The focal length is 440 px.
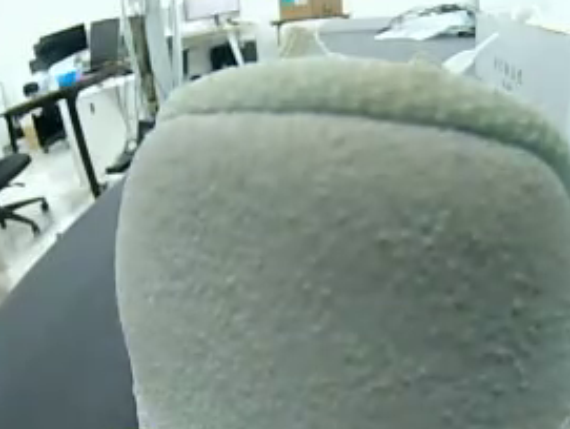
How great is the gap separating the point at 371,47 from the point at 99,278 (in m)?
0.979

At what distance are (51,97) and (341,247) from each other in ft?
6.434

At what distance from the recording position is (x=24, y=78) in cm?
411.2

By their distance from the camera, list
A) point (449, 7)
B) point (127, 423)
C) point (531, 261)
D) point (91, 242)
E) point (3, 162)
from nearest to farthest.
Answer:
1. point (531, 261)
2. point (127, 423)
3. point (91, 242)
4. point (449, 7)
5. point (3, 162)

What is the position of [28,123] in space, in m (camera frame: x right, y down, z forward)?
(-2.689, -0.986, 3.999)

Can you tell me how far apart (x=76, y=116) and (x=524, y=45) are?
1814mm

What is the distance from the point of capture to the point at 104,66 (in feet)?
6.696

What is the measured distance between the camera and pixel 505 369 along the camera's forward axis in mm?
43

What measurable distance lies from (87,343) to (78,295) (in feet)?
0.163

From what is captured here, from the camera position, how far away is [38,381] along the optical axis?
0.178m

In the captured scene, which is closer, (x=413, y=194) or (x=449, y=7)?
(x=413, y=194)

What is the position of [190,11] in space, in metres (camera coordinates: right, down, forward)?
(-1.034, -2.048, 4.143)

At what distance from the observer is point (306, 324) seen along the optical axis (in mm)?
47

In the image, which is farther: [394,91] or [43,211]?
[43,211]

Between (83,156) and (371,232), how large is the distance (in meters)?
2.041

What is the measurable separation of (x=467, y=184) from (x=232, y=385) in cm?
3.6

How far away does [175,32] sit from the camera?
6.454 ft

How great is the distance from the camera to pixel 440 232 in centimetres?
4.3

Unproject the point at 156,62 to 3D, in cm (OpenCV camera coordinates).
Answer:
(-62.6, -71.7, 196.7)

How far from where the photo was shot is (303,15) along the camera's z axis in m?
3.832

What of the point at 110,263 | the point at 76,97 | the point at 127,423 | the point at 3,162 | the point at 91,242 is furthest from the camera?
the point at 3,162

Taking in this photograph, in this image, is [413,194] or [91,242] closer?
[413,194]

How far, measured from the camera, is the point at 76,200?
2637mm
